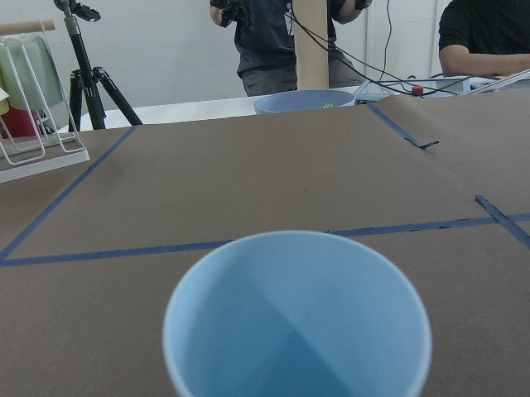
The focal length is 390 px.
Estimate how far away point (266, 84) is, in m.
1.532
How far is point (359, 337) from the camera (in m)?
0.160
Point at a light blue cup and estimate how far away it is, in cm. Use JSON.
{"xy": [282, 313], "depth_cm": 17.5}
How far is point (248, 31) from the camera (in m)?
1.550
